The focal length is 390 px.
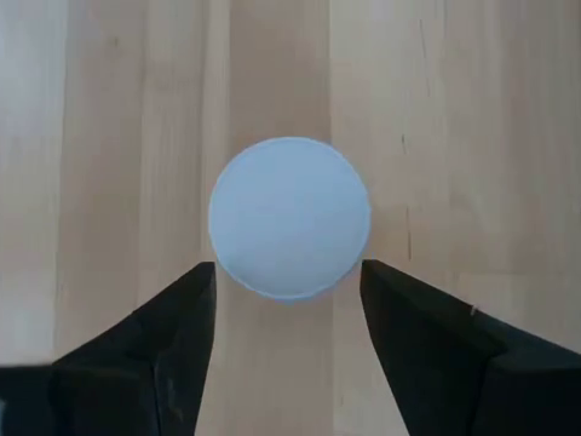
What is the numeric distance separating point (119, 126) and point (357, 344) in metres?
0.154

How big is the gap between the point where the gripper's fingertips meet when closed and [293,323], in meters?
0.066

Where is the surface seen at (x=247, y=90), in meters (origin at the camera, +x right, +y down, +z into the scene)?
(-0.020, -0.060, 0.180)

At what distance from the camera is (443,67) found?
165mm

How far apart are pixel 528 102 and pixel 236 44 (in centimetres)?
12.6

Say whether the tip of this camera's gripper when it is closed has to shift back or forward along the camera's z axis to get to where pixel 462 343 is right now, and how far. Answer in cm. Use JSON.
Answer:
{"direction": "back", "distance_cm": 4.3}

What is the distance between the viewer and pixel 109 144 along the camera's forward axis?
192mm

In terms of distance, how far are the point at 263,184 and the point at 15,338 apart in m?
0.181

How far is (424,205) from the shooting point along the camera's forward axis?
16.3 cm

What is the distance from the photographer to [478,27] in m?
0.163

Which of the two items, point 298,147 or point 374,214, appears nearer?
point 298,147

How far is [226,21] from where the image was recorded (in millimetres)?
184

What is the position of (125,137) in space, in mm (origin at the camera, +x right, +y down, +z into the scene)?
(-84, -41, 191)

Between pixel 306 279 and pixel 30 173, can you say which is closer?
pixel 306 279

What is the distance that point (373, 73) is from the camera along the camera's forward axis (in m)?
0.170

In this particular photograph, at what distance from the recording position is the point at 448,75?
0.164 metres

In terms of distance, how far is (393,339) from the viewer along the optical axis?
9.0 cm

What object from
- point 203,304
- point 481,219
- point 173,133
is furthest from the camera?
point 173,133

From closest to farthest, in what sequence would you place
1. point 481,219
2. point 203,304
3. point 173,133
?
point 203,304, point 481,219, point 173,133

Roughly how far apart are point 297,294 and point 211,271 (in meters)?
0.023

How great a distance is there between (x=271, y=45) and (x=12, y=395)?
0.578 ft

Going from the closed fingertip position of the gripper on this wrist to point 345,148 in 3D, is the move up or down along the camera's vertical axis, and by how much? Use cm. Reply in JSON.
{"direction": "up", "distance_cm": 4.7}

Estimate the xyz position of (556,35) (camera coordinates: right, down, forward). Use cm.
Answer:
(10.2, -7.0, 15.8)

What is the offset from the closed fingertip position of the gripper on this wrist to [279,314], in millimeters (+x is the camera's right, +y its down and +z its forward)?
(-6, 24, 61)

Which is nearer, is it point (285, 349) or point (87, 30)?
point (285, 349)

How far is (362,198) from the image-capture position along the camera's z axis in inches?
4.02

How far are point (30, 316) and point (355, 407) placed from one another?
168 mm
